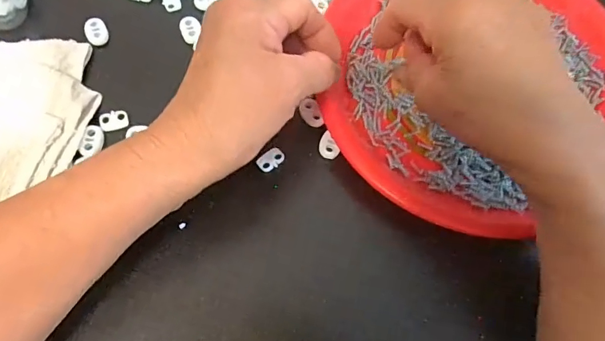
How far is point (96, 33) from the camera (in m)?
0.325
